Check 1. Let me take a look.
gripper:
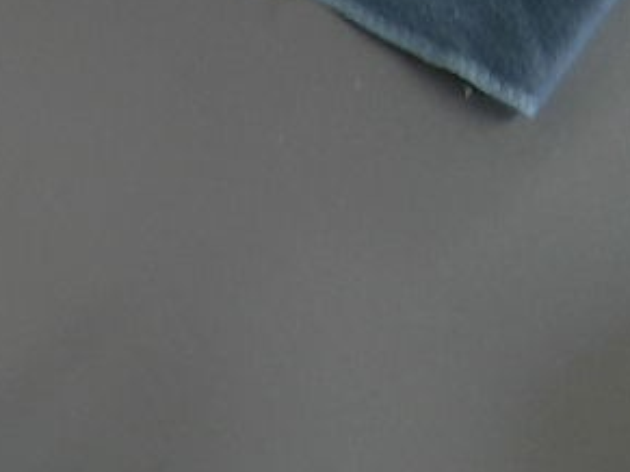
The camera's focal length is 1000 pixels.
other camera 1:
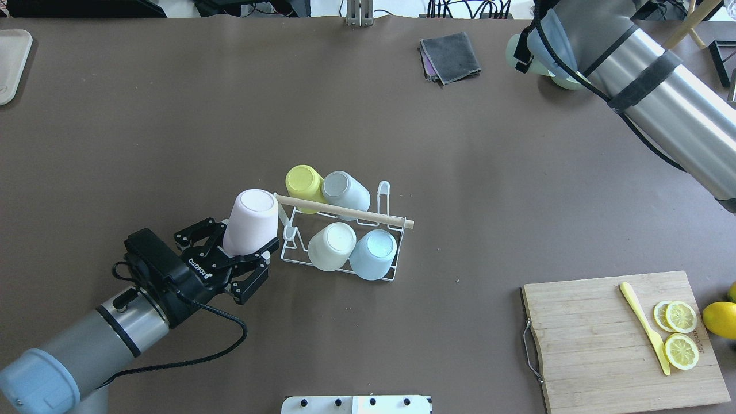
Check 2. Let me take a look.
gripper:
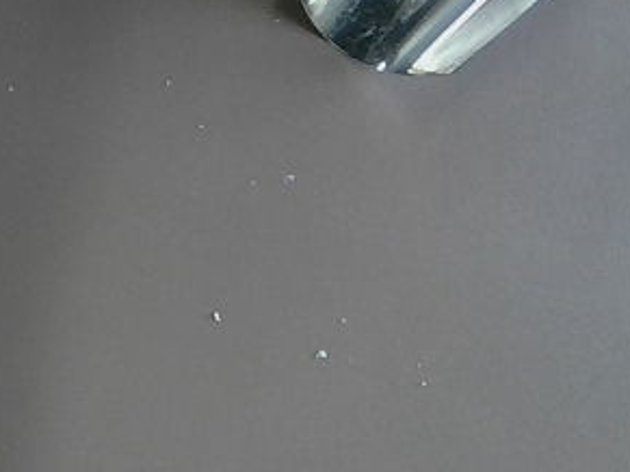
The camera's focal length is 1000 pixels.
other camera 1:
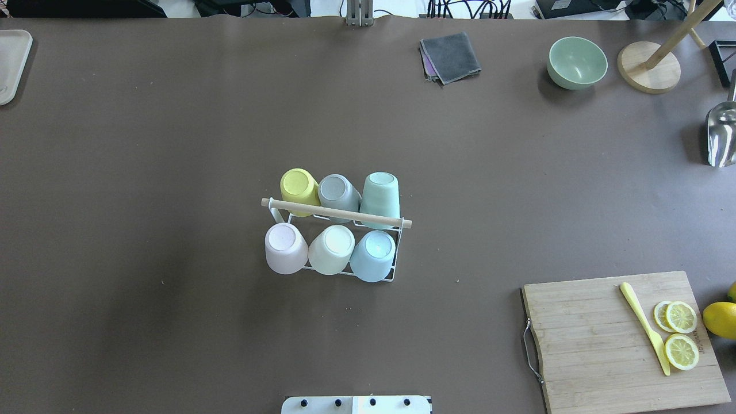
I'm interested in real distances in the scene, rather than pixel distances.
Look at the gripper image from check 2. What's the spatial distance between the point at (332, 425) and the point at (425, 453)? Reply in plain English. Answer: Estimated: 3.5 centimeters.
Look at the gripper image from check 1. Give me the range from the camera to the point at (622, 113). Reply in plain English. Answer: It's about 35.5 centimeters away.
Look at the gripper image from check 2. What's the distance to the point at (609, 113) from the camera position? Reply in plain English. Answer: Looks like 36.8 centimeters.
